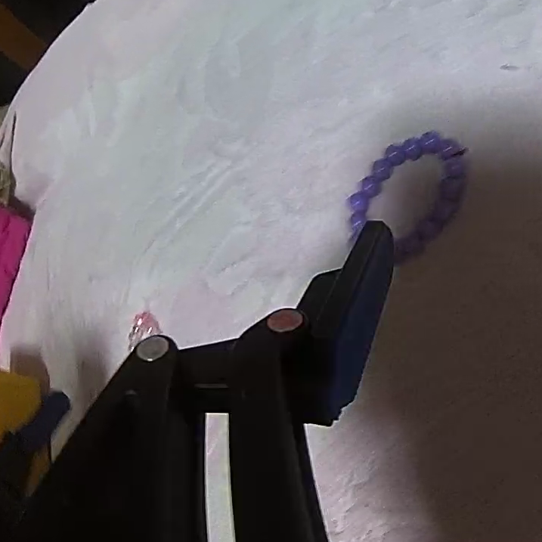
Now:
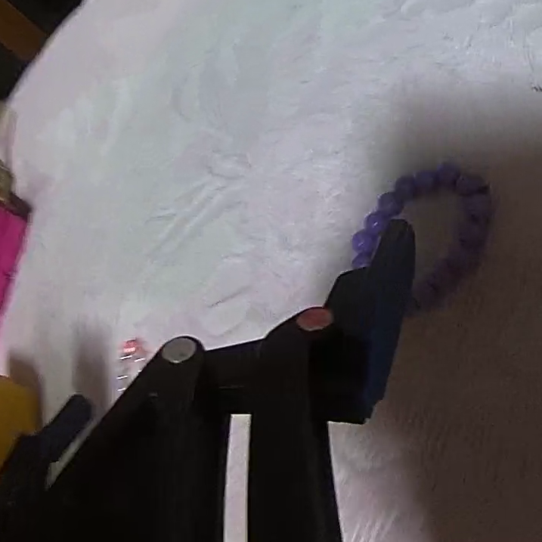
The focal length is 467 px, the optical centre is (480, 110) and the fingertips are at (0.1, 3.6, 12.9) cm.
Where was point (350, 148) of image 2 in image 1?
[346, 125]
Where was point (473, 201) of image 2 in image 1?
[453, 161]
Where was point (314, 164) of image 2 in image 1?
[314, 141]
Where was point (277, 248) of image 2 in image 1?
[281, 213]
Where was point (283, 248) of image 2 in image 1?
[286, 213]
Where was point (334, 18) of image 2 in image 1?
[329, 14]
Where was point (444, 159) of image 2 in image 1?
[427, 129]
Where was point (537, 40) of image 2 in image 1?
[507, 27]
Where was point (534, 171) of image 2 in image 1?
[503, 136]
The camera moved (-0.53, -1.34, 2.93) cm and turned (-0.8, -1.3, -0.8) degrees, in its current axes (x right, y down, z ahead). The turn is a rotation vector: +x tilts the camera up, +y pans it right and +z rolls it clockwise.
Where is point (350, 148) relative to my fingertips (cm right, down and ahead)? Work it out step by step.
Same point in image 1: (346, 125)
Lens distortion: small
Without the rotation = (346, 125) rotated by (0.8, 1.3, 0.8) degrees = (357, 117)
Parallax in y = 117 - 148 = -31 px
Pixels from centre = 117 - 110 = 7 px
Depth = (focal length * move down - pixels from centre * move ahead) / parallax = (467 * (-1.34) - 7 * 2.93) / (-31) = (-625.78 - 20.51) / (-31) = -646.29 / (-31) = 20.8 cm
Right of the camera ~ -6.0 cm
Down from the camera ~ 1.7 cm
Offset = (right, down, depth) - fingertips = (-6.0, 1.7, 20.8) - (0.1, 3.6, 12.9) = (-6.1, -1.9, 7.9) cm
Between the fingers? no
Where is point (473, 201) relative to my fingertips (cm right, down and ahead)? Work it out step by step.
Same point in image 1: (453, 161)
Lens distortion: small
Without the rotation = (453, 161) rotated by (0.8, 1.3, 0.8) degrees = (463, 154)
Parallax in y = 154 - 201 = -47 px
Pixels from centre = 154 - 110 = 44 px
Depth = (focal length * move down - pixels from centre * move ahead) / parallax = (467 * (-1.34) - 44 * 2.93) / (-47) = (-625.78 - 128.92) / (-47) = -754.7 / (-47) = 16.1 cm
Right of the camera = (x - centre x) * depth / focal length = (473 - 480) * 16.1 / 467 = -0.2 cm
Down from the camera = (y - centre y) * depth / focal length = (201 - 110) * 16.1 / 467 = 3.1 cm
Offset = (right, down, depth) - fingertips = (-0.2, 3.1, 16.1) - (0.1, 3.6, 12.9) = (-0.3, -0.5, 3.2) cm
Between the fingers? no
